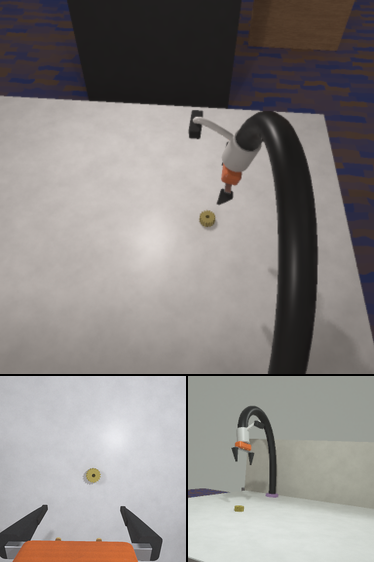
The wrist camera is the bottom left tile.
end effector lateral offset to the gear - Right by 2 centimeters
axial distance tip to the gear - 20 centimeters
